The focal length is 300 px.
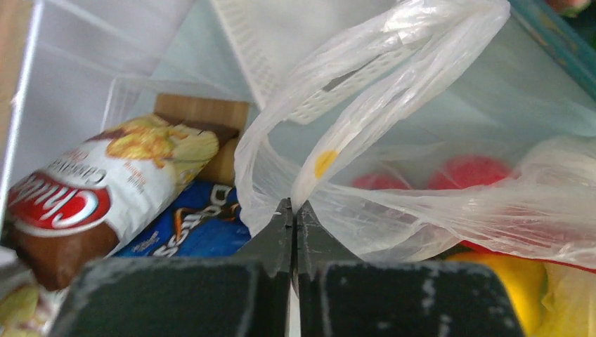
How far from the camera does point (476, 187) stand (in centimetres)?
26.8

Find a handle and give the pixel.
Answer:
[365,116]

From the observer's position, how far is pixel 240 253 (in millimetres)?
81

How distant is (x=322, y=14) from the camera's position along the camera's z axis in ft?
1.256

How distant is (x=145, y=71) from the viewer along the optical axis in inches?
20.80

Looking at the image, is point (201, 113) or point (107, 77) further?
point (107, 77)

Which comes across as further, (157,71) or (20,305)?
(157,71)

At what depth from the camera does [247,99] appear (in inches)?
16.49

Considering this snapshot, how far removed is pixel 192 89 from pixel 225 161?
0.144 m

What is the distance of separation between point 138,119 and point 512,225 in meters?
0.412

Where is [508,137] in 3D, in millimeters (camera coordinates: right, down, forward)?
(196, -29, 283)

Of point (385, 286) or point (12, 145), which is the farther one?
point (12, 145)

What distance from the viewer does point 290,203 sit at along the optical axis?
137 millimetres

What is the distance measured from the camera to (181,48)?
0.501 meters

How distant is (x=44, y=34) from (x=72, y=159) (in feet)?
0.728

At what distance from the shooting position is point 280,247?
8.8cm

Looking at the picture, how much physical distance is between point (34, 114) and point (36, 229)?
0.268 m

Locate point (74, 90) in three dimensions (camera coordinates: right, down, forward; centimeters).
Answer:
(-34.8, -12.0, 46.0)
